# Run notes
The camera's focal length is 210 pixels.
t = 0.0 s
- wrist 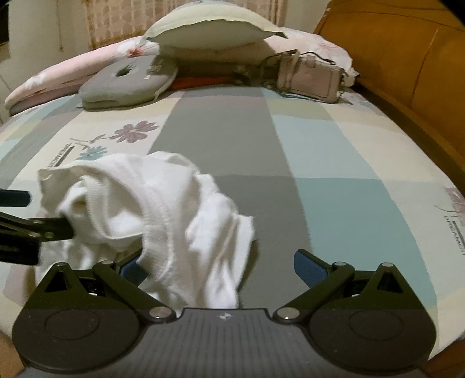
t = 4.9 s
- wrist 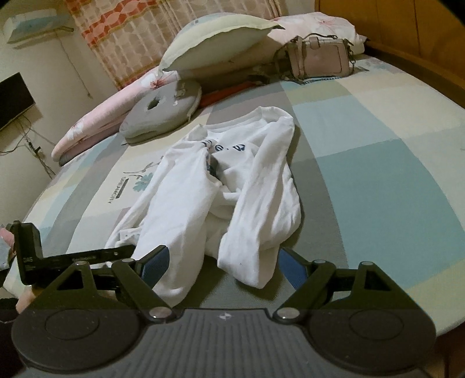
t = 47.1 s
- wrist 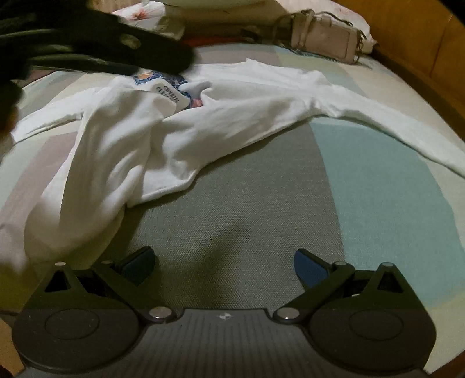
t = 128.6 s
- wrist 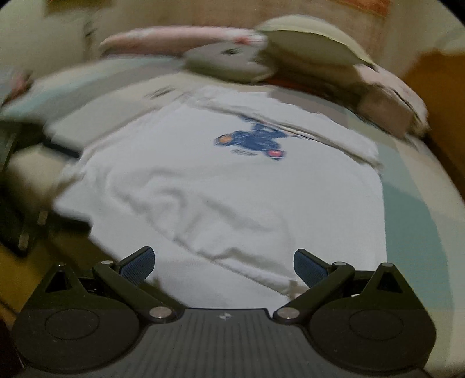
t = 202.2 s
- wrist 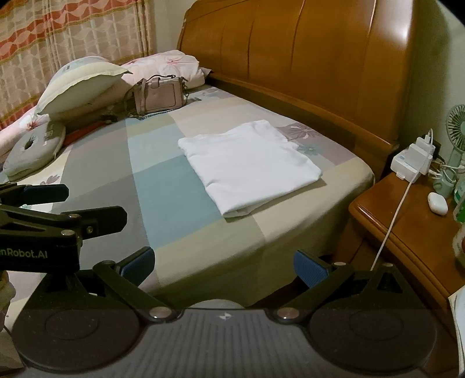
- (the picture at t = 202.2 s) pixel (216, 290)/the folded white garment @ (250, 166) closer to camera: pixel (216, 290)
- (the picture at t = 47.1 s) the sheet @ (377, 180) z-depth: 18 centimetres
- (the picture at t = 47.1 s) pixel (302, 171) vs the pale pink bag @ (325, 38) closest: pixel (302, 171)
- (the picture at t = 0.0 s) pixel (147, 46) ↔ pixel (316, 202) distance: 81 centimetres
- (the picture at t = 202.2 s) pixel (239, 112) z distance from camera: 71 centimetres
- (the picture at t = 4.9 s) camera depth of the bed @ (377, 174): 26 centimetres
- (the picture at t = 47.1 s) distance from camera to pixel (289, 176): 19 centimetres
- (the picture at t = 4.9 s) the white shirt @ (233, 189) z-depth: 29 centimetres
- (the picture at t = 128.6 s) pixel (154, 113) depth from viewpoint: 37 centimetres
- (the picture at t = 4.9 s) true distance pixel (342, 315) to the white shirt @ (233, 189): 25 centimetres
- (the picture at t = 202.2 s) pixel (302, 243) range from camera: 36 centimetres
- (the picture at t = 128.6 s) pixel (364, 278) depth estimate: 8 centimetres
